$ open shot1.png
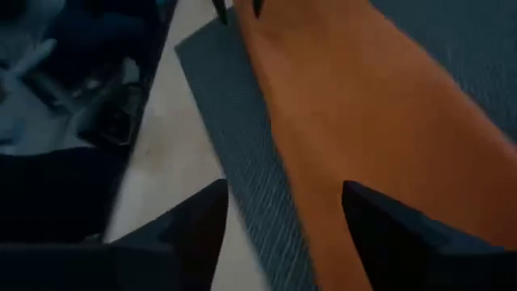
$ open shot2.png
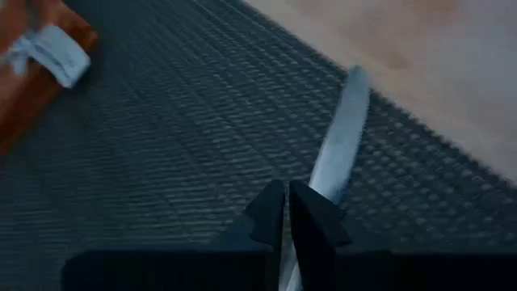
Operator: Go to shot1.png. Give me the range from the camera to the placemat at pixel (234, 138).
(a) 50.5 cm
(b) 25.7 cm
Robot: (b) 25.7 cm
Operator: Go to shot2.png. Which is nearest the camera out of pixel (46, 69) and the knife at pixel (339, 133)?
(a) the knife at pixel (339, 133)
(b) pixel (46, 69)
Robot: (a) the knife at pixel (339, 133)
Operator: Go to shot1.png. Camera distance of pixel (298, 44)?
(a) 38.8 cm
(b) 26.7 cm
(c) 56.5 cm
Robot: (b) 26.7 cm
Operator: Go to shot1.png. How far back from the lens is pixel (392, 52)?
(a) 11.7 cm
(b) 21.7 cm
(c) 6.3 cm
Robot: (b) 21.7 cm
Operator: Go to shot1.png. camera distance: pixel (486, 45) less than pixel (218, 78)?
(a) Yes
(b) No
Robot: (a) Yes
